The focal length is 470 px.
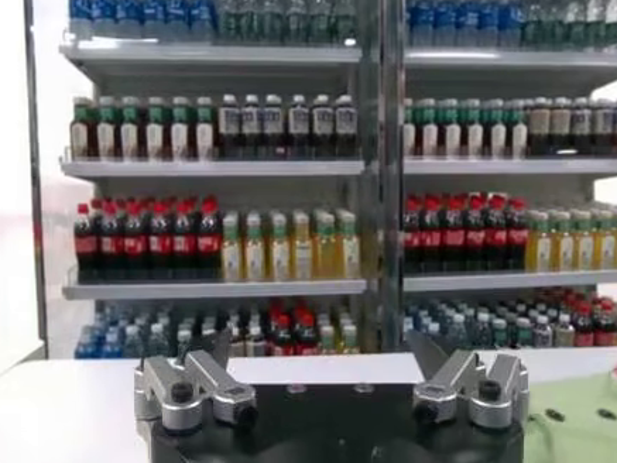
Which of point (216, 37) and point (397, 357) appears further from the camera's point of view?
point (216, 37)

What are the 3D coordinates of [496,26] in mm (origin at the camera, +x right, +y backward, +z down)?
(596, -1491, -653)

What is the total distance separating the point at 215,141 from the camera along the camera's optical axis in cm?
140.8

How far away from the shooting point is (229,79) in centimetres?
159.1

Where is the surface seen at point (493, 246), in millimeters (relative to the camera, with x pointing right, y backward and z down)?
(581, -1485, 47)

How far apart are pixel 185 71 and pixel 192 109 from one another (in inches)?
7.70

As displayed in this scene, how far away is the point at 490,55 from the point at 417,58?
0.242 metres

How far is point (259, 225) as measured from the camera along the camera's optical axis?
4.590 feet

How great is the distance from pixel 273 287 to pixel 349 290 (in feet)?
0.753

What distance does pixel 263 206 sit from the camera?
170.1 cm

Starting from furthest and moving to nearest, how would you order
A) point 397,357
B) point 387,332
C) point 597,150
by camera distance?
1. point 597,150
2. point 387,332
3. point 397,357

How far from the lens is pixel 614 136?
1532 millimetres

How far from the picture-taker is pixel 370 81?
4.477 ft

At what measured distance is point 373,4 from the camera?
4.429 feet

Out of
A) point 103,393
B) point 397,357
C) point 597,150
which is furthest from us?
point 597,150

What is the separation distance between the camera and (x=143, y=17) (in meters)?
1.365

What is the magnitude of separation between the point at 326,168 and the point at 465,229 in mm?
477

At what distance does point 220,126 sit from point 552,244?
3.600ft

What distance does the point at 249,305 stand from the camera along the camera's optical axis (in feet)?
5.283

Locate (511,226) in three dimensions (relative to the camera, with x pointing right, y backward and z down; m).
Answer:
(0.638, -1.483, -0.016)

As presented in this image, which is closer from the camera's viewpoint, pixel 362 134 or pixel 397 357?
pixel 397 357

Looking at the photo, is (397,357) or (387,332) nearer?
(397,357)

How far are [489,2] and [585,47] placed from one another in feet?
1.198
